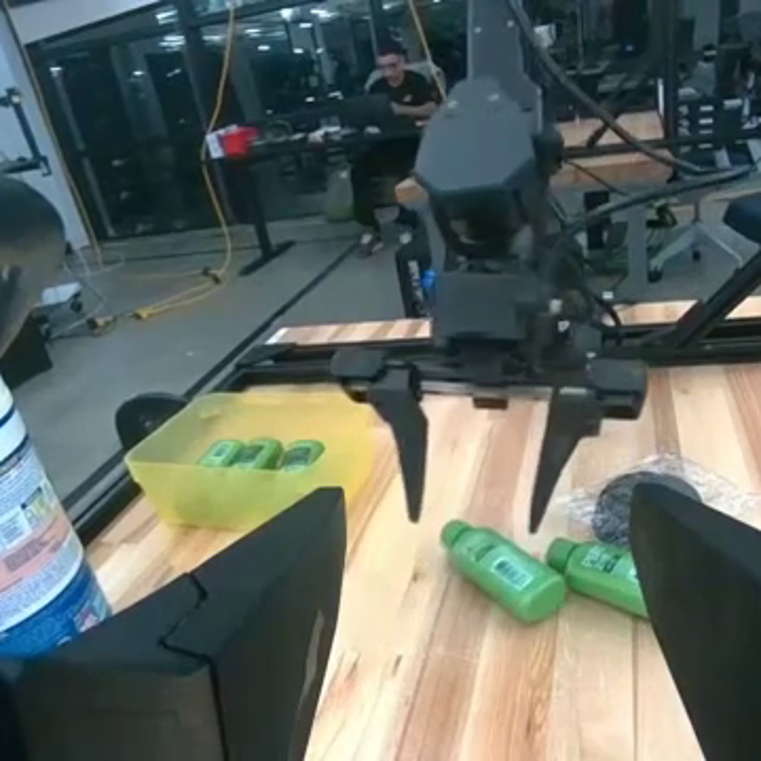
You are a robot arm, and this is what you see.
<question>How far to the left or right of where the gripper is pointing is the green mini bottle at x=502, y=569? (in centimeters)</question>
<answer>3.3 centimeters to the right</answer>
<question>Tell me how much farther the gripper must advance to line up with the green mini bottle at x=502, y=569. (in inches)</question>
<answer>11.0 inches</answer>
